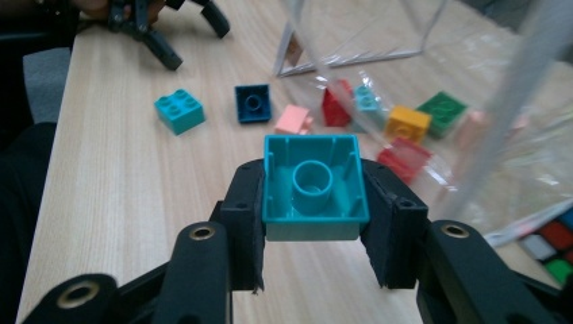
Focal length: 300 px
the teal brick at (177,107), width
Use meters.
About 0.035 meters

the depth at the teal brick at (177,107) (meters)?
About 0.256 meters

